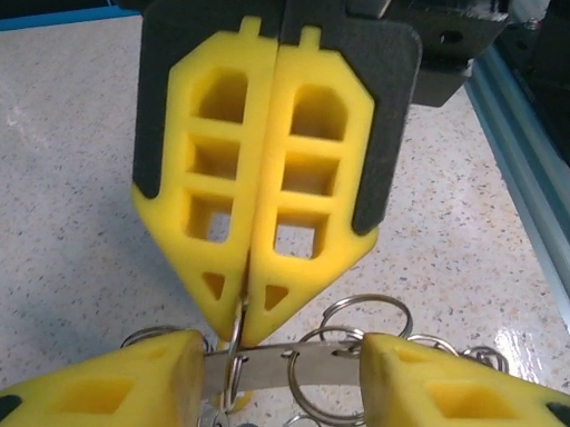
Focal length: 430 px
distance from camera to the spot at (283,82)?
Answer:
8.0 cm
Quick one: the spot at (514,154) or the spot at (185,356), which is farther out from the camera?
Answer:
The spot at (514,154)
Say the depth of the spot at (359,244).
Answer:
8.7 cm
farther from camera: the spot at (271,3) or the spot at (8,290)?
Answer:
The spot at (8,290)
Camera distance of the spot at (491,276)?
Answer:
25.5 cm
